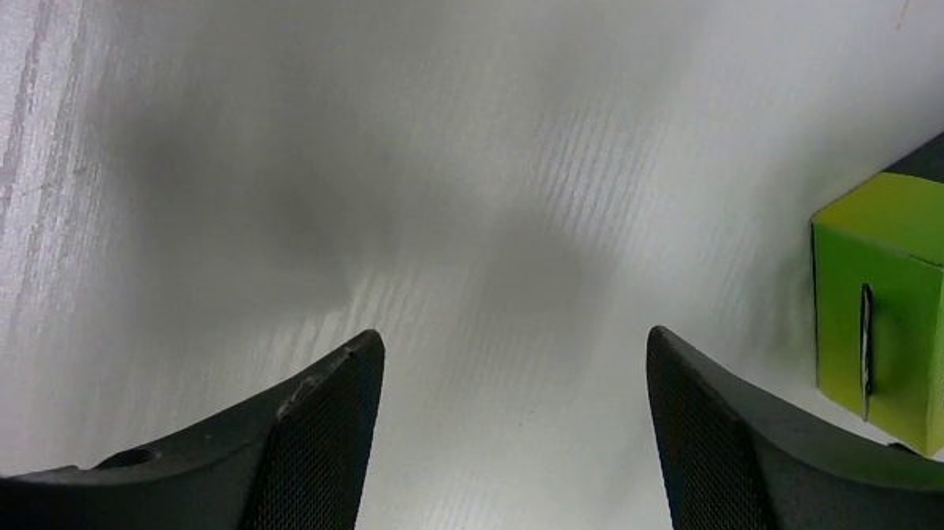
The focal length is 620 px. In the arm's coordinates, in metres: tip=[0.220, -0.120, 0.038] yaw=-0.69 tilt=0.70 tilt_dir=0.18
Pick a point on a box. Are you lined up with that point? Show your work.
Box: at (911, 252)
Spot straight below the gripper: (453, 292)
Error right in the image ≈ 0.150 m
Error up in the image ≈ -0.002 m
Image right, in the arm's axes = (cos(yaw), sin(yaw)) = (cos(-0.69), sin(-0.69)) = (0.771, -0.637)
Image up, in the arm's axes = (-sin(yaw), cos(yaw)) = (0.637, 0.771)
Move = error right × image right + error up × image up = 0.150 × (0.771, -0.637) + (-0.002) × (0.637, 0.771) = (0.114, -0.097) m
New position = tip + move = (0.220, -0.120) + (0.114, -0.097) = (0.334, -0.217) m
Length of the move = √(0.114² + (-0.097)²) = 0.150 m
Lined up (within 0.02 m)? 0.150 ≥ 0.02, so no
